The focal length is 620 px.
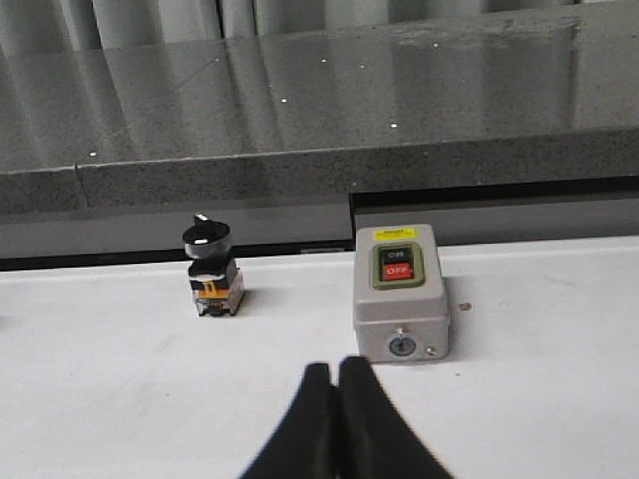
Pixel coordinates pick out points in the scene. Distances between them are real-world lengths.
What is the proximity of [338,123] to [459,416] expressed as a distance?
0.291 metres

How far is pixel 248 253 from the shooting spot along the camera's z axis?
0.557 m

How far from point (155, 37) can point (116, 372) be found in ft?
2.790

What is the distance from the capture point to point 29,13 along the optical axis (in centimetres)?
112.3

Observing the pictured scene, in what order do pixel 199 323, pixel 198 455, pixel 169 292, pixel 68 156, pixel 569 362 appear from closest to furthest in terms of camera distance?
pixel 198 455
pixel 569 362
pixel 199 323
pixel 169 292
pixel 68 156

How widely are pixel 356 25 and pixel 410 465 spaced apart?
1082 mm

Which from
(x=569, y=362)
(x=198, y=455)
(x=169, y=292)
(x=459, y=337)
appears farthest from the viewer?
(x=169, y=292)

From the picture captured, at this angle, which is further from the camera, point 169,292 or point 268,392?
point 169,292

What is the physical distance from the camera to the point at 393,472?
0.075 m

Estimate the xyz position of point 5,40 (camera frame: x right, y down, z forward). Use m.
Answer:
(-0.560, -0.355, 1.127)

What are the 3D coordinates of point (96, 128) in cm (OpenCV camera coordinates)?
(-21.9, -10.9, 61.5)

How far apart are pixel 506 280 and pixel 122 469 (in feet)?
0.960

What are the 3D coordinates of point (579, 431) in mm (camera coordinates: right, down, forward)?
(138, 102, 329)

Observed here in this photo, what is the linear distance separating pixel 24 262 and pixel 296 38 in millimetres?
571

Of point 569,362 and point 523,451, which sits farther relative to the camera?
point 569,362

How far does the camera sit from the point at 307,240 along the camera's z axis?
54.4 cm

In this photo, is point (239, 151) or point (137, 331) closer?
point (137, 331)

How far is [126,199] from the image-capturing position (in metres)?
0.525

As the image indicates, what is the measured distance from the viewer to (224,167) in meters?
0.502

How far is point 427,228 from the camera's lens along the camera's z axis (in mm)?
444

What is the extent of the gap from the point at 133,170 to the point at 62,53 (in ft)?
2.231

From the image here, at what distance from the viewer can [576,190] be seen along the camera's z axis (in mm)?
495

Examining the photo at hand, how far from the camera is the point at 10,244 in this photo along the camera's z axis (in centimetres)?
57.2
